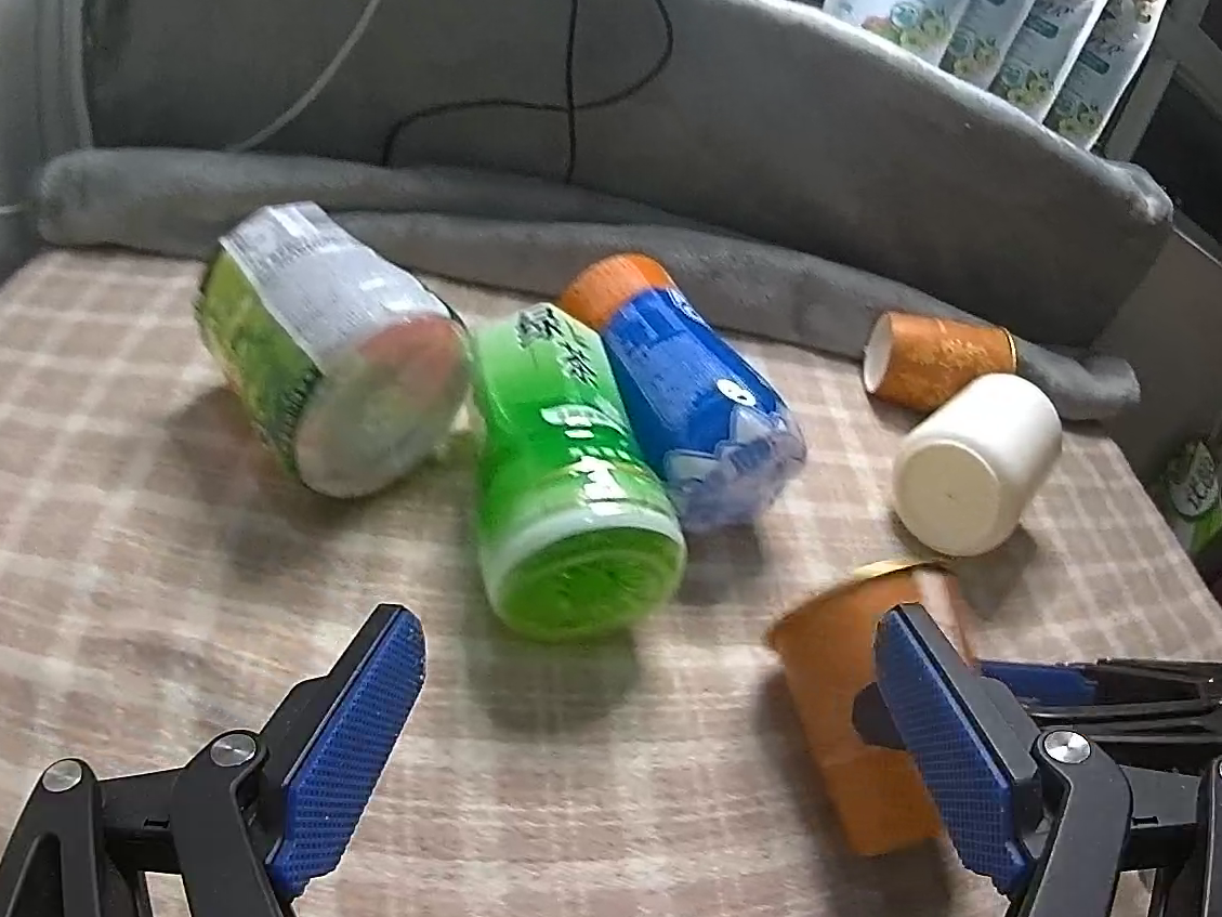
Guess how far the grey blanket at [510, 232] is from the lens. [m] Roughly 0.349 meters.
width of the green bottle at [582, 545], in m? My estimate is 0.053 meters.
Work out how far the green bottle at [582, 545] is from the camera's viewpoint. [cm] I'd estimate 18.6 centimeters.
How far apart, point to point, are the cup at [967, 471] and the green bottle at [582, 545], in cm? That's roughly 18.7 centimeters.
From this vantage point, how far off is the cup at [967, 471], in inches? The depth is 10.9 inches.
